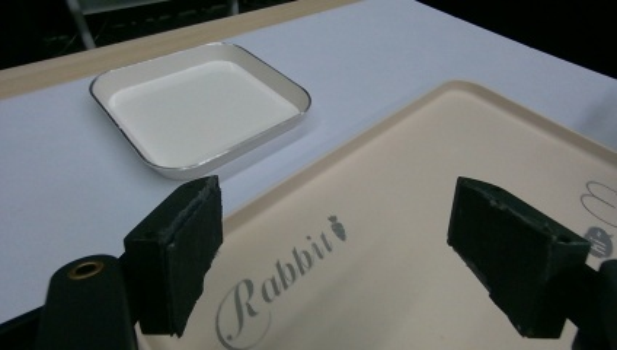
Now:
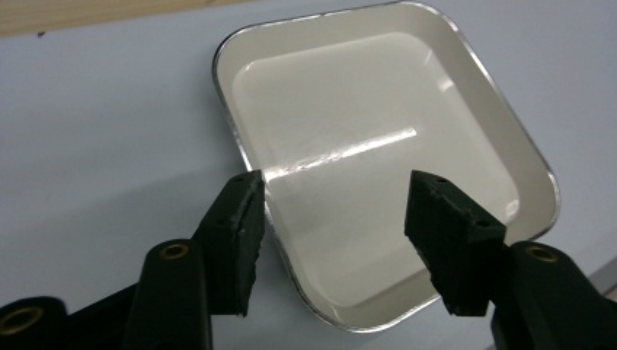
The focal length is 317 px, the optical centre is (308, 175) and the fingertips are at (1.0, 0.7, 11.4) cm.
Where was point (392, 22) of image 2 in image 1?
[205, 56]
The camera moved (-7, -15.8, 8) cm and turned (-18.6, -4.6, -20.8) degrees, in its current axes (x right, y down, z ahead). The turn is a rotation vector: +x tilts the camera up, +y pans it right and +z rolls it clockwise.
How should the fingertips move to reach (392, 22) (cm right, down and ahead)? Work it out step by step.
In image 1: (205, 56)
Lens distortion: small
With the camera's turn undone = (205, 56) rotated by (18.6, 4.6, 20.8) degrees = (292, -110)
Disparity in y = -110 − 22 = -132 px
Pixels from centre = -110 − 175 = -285 px
Depth = (focal length × move down − pixels from centre × move ahead) / disparity = (317 × (-15.8) − (-285) × 8) / (-132) = (-5008.6 − (-2280)) / (-132) = -2728.6 / (-132) = 20.7 cm
Right of the camera = (x − centre x) × depth / focal length = (392 − 308) × 20.7 / 317 = 5.5 cm
Down from the camera = (y − centre y) × depth / focal length = (22 − 175) × 20.7 / 317 = -10.0 cm
From the fingertips = (right, down, depth) − fingertips = (5.5, -10.0, 20.7) − (1.0, 0.7, 11.4) = (4.5, -10.7, 9.3) cm
Between the fingers? no
